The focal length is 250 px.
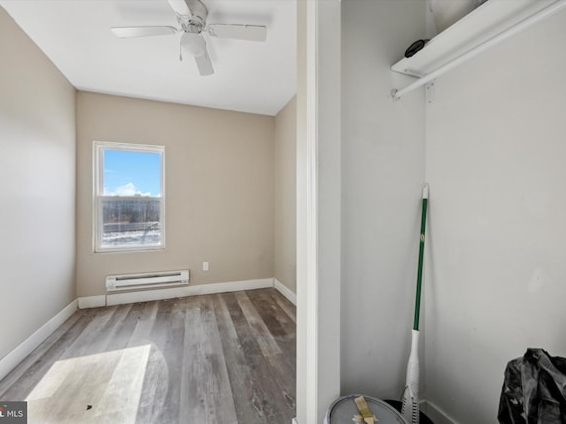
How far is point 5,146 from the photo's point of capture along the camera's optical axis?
5.78ft

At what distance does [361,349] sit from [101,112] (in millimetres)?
3637

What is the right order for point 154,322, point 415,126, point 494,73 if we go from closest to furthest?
point 494,73 < point 415,126 < point 154,322

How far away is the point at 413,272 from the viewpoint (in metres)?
1.34

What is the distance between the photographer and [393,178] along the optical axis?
129cm

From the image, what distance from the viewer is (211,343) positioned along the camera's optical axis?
217cm

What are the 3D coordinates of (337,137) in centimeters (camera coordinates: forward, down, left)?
(108, -33, -24)

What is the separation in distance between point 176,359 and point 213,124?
2.84m

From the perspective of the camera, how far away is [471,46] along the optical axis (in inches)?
43.9

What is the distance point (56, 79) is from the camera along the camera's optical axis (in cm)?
241

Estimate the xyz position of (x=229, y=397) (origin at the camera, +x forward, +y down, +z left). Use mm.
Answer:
(1556, 1176, 343)

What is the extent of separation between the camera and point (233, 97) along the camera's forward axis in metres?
3.13

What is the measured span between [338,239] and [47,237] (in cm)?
272

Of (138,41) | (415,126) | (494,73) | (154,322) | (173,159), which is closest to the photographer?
(494,73)

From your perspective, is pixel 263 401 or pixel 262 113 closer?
pixel 263 401

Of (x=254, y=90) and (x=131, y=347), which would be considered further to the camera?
(x=254, y=90)

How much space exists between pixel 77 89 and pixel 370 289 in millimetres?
3741

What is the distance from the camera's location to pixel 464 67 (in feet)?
3.95

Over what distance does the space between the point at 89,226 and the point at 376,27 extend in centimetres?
344

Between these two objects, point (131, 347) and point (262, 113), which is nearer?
point (131, 347)

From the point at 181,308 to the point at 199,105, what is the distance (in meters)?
2.65

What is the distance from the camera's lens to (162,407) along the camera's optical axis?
57.7 inches

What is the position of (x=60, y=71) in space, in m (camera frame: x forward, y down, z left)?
(2.47, -1.44, 2.29)
